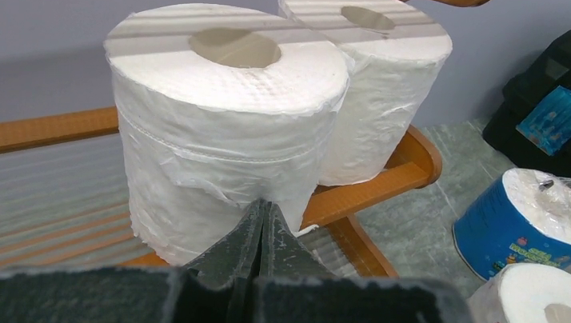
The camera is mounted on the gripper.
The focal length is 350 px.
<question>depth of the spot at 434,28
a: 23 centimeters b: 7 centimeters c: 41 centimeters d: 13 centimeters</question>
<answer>a: 23 centimeters</answer>
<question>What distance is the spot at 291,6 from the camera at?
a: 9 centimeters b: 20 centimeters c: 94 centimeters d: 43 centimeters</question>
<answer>b: 20 centimeters</answer>
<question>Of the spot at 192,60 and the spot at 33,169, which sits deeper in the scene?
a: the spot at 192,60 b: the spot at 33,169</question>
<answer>b: the spot at 33,169</answer>
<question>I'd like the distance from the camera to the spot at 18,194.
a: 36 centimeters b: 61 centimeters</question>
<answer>a: 36 centimeters</answer>
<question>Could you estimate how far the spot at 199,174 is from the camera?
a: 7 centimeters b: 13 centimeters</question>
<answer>b: 13 centimeters</answer>
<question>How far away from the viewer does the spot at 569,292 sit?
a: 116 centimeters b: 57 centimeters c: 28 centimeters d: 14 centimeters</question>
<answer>c: 28 centimeters</answer>
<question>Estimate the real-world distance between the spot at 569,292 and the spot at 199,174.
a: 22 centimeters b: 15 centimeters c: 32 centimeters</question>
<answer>c: 32 centimeters</answer>
